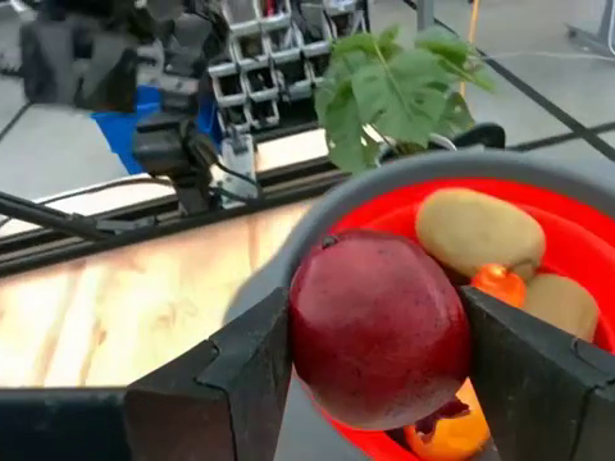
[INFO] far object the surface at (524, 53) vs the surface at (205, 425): surface at (524, 53)
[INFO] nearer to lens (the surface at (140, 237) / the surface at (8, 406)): surface at (8, 406)
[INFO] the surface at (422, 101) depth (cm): 37.0
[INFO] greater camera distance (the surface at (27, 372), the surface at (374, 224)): surface at (27, 372)
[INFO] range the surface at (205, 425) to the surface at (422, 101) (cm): 36.7
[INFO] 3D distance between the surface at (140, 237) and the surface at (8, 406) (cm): 60.5
